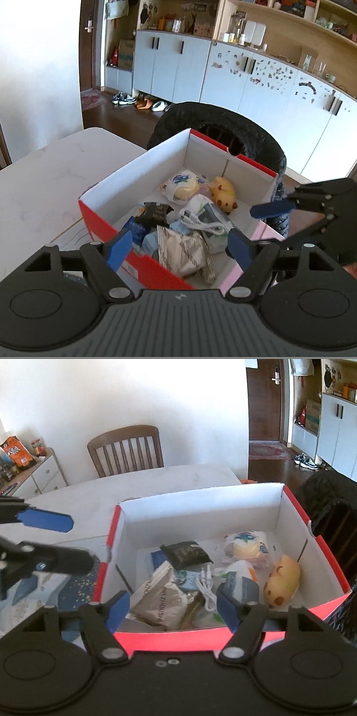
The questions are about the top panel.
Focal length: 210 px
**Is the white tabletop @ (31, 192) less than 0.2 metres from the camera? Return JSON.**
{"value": false}

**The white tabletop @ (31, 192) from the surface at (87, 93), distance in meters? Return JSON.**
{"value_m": 2.83}

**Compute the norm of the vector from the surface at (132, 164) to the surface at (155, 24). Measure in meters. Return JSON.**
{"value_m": 2.51}

